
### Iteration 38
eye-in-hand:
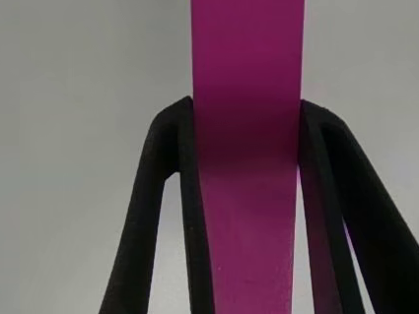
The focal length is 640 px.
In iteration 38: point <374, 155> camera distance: 23.1 centimeters
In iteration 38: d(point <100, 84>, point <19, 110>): 2.8 centimeters

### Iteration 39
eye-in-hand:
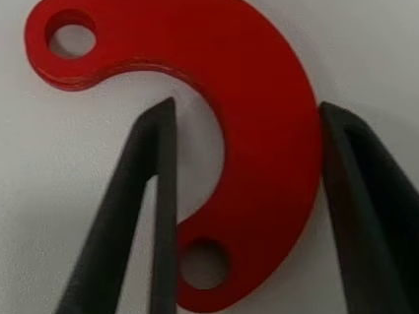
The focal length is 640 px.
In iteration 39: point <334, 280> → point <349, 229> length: 3.0 centimeters
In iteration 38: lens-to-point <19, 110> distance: 21.2 centimeters
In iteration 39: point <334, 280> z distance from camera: 12.7 centimeters
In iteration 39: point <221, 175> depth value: 11.9 centimeters
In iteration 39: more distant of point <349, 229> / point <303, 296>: point <303, 296>
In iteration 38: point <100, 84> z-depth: 21.4 centimeters
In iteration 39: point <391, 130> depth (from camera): 13.2 centimeters
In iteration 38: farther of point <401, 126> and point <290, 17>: point <401, 126>
